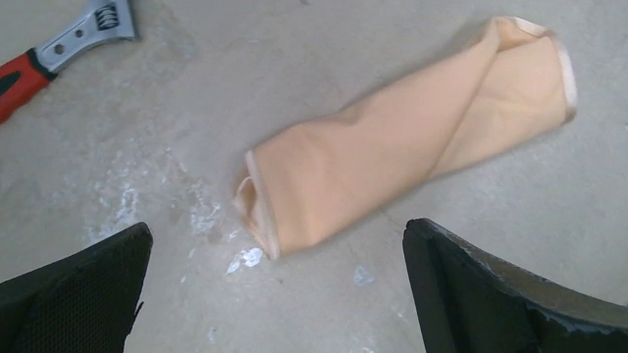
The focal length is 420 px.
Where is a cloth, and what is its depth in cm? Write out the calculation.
Pixel: (474, 104)
Edge pixels: (240, 211), (566, 52)
Span in pixels = sqrt((566 - 240)^2 + (211 - 52)^2) = 363 px
Physical span: about 28.0 cm
Depth = focal length * physical span / span in pixels = 420 * 28.0 / 363 = 32.4 cm
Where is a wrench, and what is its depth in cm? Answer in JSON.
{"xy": [0, 93], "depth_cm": 33.5}
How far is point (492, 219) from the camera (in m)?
0.346
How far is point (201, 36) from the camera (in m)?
0.350
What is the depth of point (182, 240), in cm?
34.8
